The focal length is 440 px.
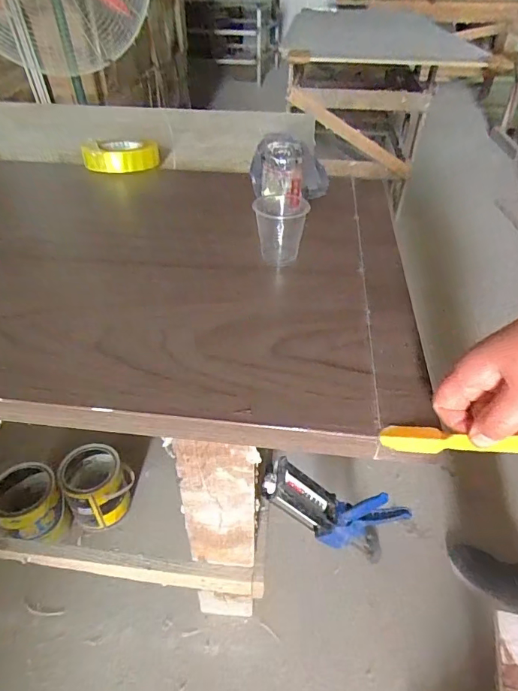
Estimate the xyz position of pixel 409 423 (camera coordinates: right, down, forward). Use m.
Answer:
(0.119, 0.062, 0.350)

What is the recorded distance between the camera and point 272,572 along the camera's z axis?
1.026 m

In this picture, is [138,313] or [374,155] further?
[374,155]

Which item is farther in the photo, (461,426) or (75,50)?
(75,50)

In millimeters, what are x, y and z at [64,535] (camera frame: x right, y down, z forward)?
(-466, 454, 1061)

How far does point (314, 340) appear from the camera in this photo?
42.5 cm

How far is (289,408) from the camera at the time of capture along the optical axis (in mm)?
363

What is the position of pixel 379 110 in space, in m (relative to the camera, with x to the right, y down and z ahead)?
(0.634, -1.234, 2.331)

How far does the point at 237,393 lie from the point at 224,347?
0.192 feet

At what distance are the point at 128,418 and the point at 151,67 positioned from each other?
2.589 metres

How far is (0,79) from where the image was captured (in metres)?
1.590

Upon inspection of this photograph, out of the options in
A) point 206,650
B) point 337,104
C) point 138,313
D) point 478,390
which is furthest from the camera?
point 337,104

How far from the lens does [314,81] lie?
2.070m

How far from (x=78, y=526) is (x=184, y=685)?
424 millimetres

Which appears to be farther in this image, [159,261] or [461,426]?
[159,261]

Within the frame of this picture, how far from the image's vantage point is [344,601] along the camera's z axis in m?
0.990

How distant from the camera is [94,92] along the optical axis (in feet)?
5.668

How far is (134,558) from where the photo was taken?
814 millimetres

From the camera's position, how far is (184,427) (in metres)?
0.359

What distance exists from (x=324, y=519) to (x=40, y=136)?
107.9 centimetres

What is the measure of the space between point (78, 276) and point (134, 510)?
79.2 cm

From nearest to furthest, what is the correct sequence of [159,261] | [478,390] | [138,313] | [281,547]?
1. [478,390]
2. [138,313]
3. [159,261]
4. [281,547]

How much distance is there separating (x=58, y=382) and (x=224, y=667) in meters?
0.811
